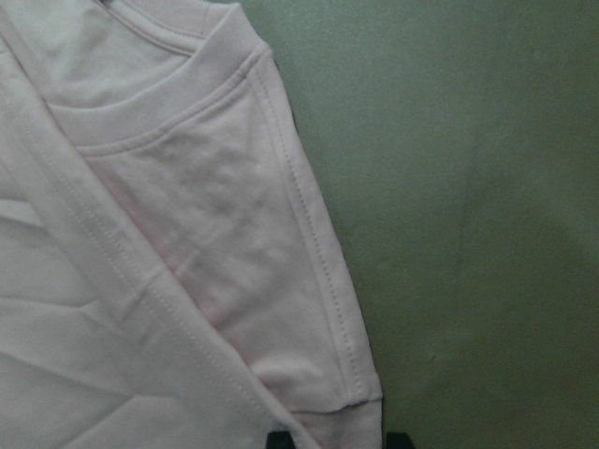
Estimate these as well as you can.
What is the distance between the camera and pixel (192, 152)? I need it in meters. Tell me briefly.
Along the camera's viewing axis, pixel (192, 152) is 0.170 meters out.
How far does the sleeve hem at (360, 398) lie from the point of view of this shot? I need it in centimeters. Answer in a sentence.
Relative to the camera, the sleeve hem at (360, 398) sits at a depth of 15.1 centimeters.
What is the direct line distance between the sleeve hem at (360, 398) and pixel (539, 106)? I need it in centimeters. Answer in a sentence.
In the real scene, the sleeve hem at (360, 398) and pixel (539, 106) are separated by 11.9 centimeters, point to point.
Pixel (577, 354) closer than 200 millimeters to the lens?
Yes.
